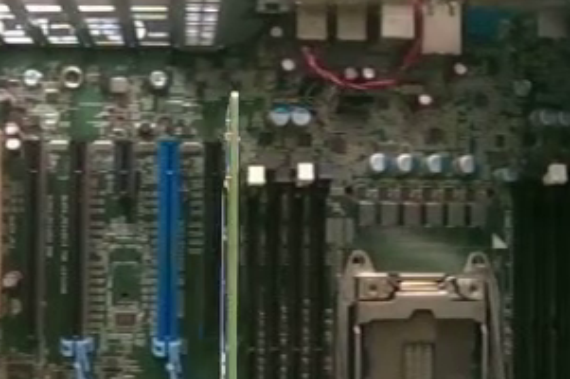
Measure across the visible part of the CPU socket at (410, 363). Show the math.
True size ≈ 7.1 cm
Edges: (336, 363), (493, 363)
Size in the image = 493 − 336 = 157 px
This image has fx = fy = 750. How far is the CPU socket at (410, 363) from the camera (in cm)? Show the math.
Distance from the camera = focal length × true size / size in the image = 750 × 7.1 / 157 = 33.9 cm
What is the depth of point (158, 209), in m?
0.345
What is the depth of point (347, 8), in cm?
33.2
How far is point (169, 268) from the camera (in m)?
0.337
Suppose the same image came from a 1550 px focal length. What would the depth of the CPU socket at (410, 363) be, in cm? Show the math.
Distance from the camera = focal length × true size / size in the image = 1550 × 7.1 / 157 = 70.1 cm
